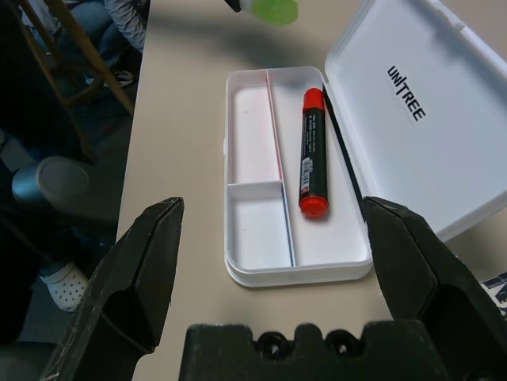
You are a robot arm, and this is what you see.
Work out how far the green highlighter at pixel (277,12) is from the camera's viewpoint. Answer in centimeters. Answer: about 25 cm
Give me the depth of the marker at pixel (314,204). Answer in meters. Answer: about 0.19 m
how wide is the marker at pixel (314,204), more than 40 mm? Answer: no
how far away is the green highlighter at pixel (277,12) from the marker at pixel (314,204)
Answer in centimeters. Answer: about 16 cm
